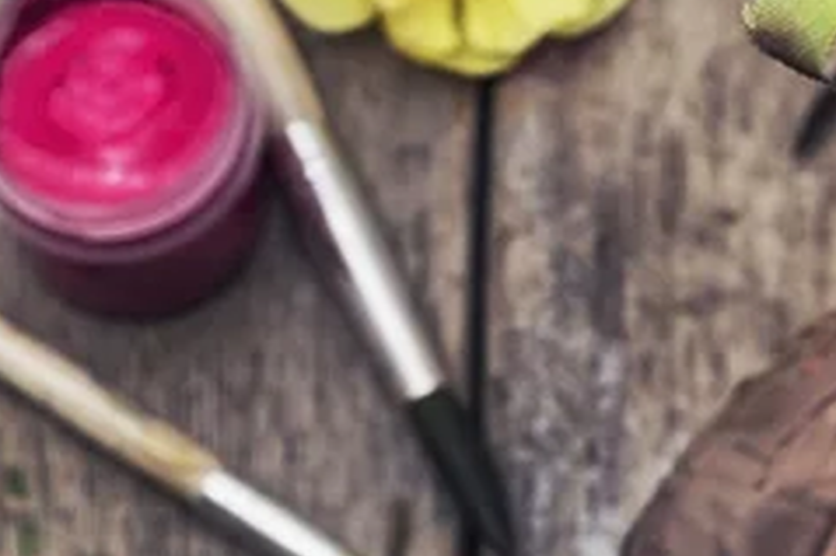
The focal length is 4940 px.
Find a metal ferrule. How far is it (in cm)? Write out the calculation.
Position in the image: (358, 257)
Edge pixels: (288, 124), (428, 396)
Apparent span = √((428 − 288)² + (396 − 124)²) = 306 px
Physical span ≈ 3.4 cm
Distance from the camera = focal length × physical span / apparent span = 4940 × 3.4 / 306 = 54.9 cm
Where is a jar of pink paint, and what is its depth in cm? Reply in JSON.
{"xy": [117, 138], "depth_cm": 54.4}
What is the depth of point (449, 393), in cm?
54.3
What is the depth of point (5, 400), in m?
0.55
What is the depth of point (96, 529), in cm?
55.0
